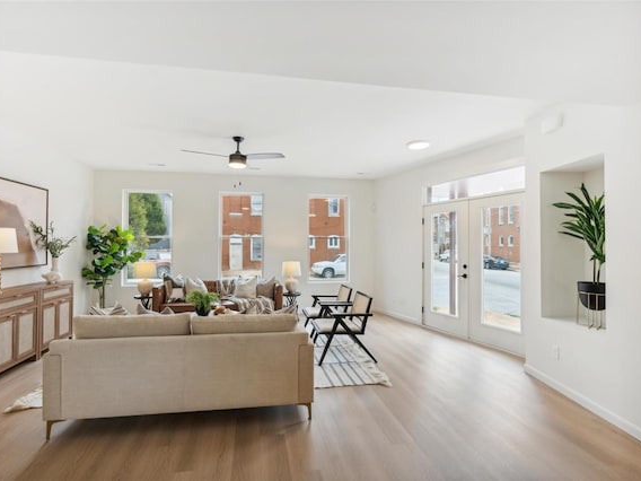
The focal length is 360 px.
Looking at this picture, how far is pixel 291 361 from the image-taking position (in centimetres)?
287

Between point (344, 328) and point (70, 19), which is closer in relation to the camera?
point (70, 19)

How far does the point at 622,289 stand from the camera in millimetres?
2851

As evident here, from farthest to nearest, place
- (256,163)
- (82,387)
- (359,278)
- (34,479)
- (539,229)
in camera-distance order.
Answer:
(359,278), (256,163), (539,229), (82,387), (34,479)

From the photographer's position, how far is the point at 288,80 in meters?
3.00

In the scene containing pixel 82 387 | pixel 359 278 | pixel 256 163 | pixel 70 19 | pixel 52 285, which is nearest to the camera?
pixel 70 19

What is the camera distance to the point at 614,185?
2931mm

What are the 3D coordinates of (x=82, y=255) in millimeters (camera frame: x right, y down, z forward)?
(-4211, 271, 6210)

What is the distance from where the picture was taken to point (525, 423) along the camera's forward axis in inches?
111

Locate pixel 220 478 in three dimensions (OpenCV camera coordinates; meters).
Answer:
(-0.60, 1.42, 2.12)

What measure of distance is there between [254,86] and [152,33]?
1374 millimetres

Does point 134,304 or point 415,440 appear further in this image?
point 134,304

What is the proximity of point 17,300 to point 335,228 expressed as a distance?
5428mm

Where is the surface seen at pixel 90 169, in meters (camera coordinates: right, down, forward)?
(-4.23, -1.30, 6.46)

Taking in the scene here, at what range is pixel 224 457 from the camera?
2.33 meters

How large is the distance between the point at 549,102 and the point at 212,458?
414 cm

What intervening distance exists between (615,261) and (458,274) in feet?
8.77

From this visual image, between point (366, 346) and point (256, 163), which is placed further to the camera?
point (256, 163)

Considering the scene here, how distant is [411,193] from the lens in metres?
6.62

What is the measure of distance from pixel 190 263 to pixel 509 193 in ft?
18.4

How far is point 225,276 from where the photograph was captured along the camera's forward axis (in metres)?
7.18

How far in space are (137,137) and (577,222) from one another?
519cm

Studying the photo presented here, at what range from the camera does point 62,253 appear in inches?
216
